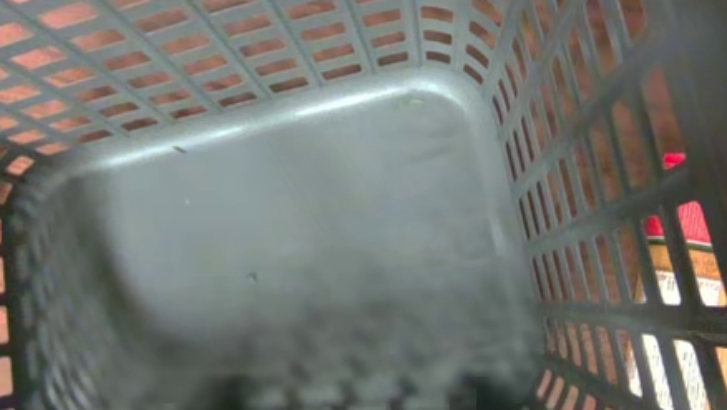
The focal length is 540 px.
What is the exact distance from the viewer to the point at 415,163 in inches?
13.97

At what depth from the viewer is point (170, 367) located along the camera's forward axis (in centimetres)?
36.7

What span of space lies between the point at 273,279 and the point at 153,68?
5.94 inches

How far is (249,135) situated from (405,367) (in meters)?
0.189

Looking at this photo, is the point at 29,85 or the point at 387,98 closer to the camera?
the point at 29,85

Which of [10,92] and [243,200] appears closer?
[10,92]

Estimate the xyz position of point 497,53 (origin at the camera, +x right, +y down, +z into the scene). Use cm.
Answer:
(7.2, -8.1, 29.2)

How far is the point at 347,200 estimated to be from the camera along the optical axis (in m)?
0.361

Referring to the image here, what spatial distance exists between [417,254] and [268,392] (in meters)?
0.134

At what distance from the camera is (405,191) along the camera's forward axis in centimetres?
35.4

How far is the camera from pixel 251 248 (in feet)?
1.210

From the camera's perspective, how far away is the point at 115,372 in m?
0.374

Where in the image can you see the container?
(586, 175)

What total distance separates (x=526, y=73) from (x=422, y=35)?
79 mm

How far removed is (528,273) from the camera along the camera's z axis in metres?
0.330

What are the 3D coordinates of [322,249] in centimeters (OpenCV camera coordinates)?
(-2.7, 3.0, 36.0)

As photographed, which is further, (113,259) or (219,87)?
(113,259)

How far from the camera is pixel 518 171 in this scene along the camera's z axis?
1.027 feet
